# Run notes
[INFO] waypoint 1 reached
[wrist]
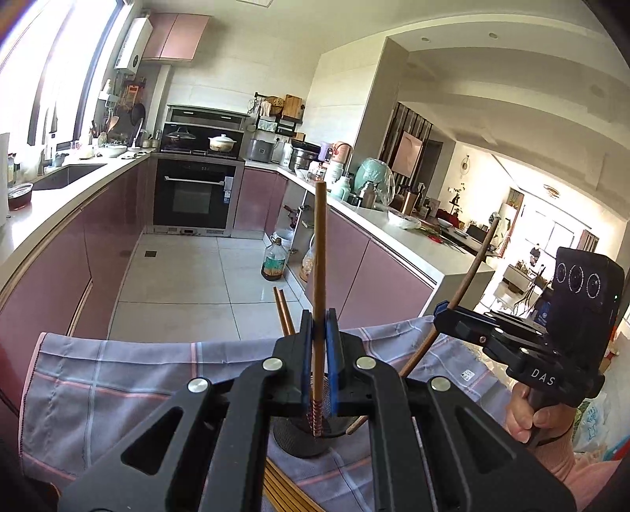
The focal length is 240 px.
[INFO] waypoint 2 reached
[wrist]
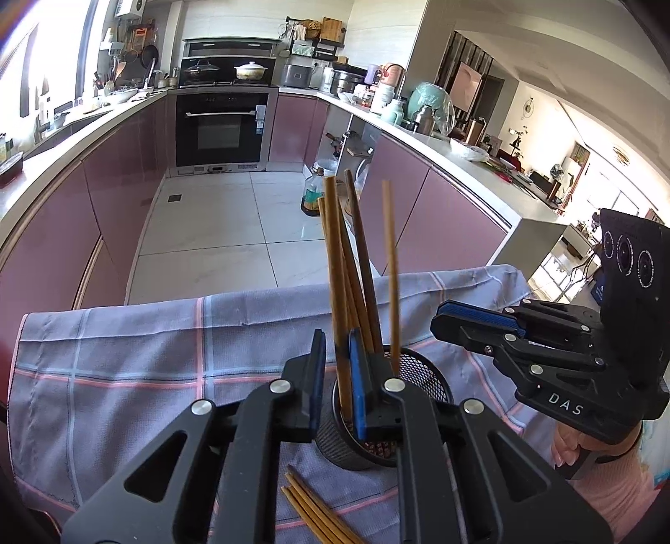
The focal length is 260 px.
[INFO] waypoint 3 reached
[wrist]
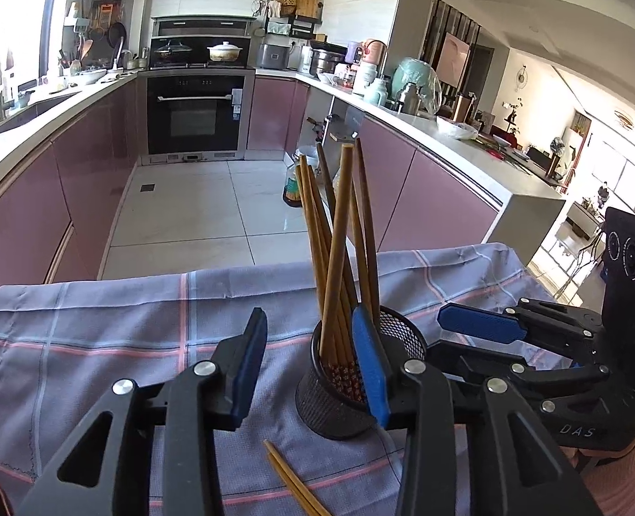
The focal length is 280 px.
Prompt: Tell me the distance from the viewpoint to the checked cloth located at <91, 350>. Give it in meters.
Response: about 0.20m

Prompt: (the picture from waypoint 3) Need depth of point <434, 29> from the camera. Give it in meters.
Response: about 2.46m

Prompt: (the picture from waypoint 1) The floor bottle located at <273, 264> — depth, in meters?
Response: about 1.89m

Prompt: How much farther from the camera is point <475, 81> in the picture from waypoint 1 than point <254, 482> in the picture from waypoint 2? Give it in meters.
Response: 1.60m

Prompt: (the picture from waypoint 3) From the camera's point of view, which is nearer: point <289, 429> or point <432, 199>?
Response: point <289, 429>

